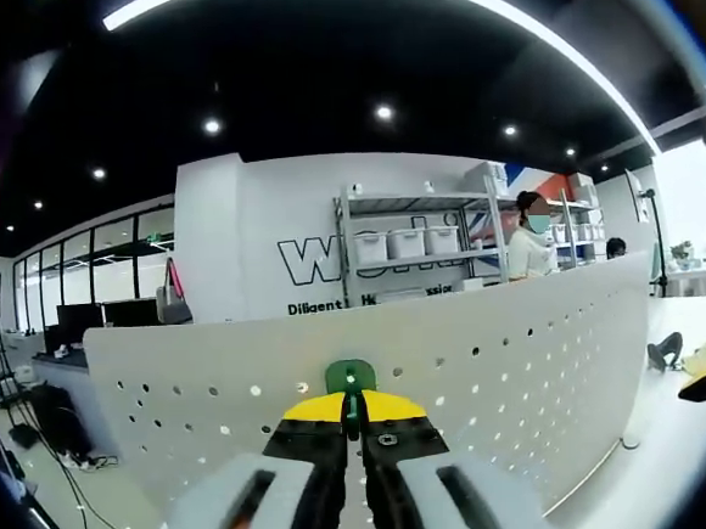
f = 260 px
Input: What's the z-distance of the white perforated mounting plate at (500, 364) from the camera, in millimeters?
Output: Depth: 142 millimeters.
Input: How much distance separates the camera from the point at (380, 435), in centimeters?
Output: 6.7 centimeters from the camera.
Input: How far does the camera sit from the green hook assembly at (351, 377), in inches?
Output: Close to 4.7 inches.
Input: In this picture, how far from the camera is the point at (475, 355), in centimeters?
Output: About 14.0 centimeters from the camera.
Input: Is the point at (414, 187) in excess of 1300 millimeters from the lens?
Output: yep
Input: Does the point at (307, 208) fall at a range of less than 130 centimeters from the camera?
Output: nope
